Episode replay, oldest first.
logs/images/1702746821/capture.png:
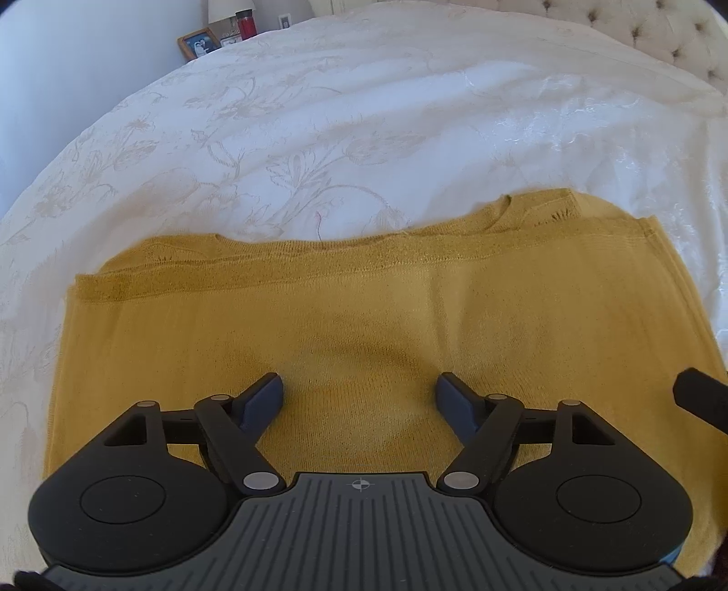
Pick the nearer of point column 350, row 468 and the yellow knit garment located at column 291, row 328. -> Point column 350, row 468
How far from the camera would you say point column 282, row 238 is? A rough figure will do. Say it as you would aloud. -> Seven inches
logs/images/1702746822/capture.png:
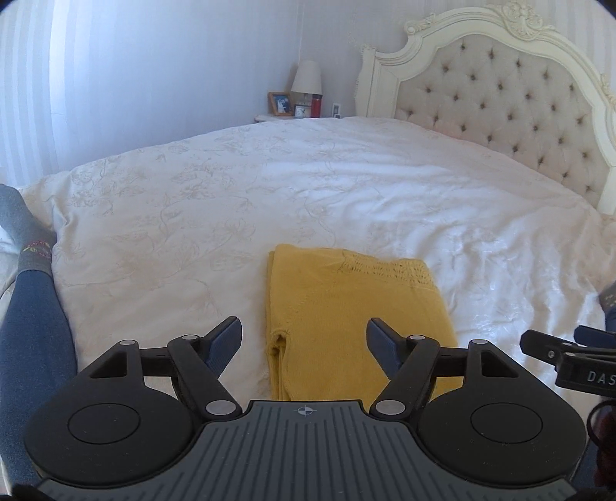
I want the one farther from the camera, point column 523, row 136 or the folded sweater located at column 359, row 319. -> Point column 523, row 136
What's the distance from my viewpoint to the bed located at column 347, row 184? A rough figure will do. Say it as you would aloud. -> Twenty-two inches
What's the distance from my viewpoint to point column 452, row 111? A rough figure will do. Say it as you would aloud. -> Forty-nine inches
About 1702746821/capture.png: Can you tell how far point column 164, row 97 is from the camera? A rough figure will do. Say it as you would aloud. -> Fourteen inches
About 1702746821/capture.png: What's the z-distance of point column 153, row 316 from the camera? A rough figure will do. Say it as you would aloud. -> Six inches
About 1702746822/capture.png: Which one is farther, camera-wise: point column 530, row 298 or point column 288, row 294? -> Point column 530, row 298
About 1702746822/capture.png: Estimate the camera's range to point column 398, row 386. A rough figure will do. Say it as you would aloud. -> Three inches
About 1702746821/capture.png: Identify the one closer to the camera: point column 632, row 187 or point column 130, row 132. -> Point column 632, row 187
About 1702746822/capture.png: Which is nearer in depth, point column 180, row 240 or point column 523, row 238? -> Point column 180, row 240
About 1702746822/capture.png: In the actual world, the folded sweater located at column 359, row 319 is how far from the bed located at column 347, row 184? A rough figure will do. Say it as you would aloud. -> Fourteen inches
